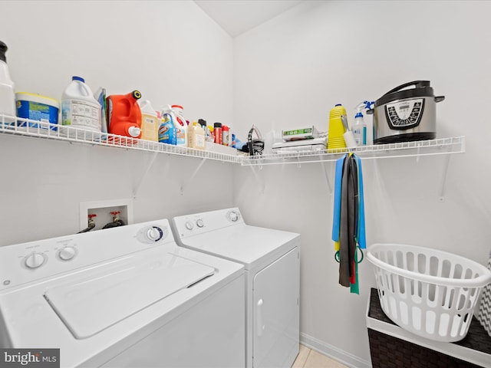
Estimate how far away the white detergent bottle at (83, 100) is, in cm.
97.5
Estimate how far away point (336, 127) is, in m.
1.52
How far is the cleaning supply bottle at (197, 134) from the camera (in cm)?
152.8
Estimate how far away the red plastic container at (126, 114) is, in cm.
116.6
